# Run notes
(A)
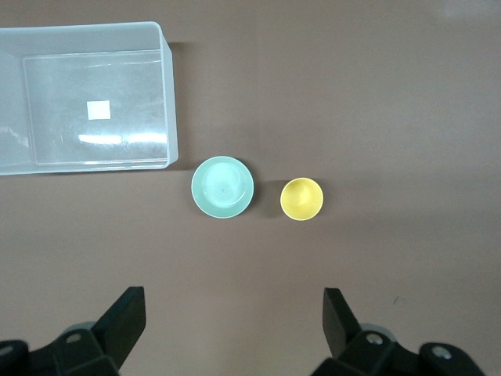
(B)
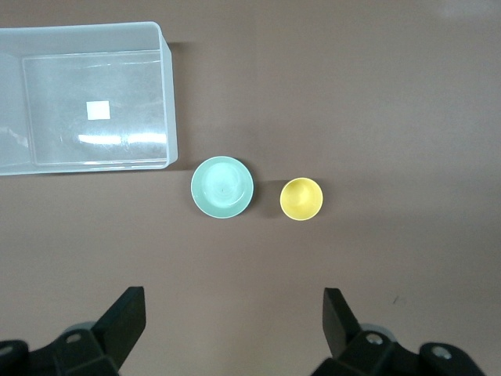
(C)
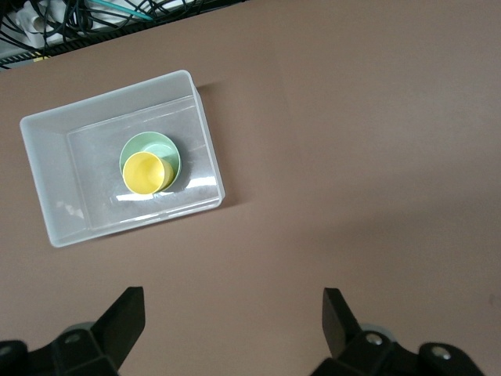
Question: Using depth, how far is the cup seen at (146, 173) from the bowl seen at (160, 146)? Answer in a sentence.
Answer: I'd say 73 mm.

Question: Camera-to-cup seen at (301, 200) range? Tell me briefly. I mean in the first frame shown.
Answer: About 607 mm from the camera.

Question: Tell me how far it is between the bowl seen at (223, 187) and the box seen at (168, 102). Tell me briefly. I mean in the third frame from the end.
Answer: Somewhere around 194 mm.

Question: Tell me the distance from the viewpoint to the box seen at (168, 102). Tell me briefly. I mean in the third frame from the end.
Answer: Estimated at 554 mm.

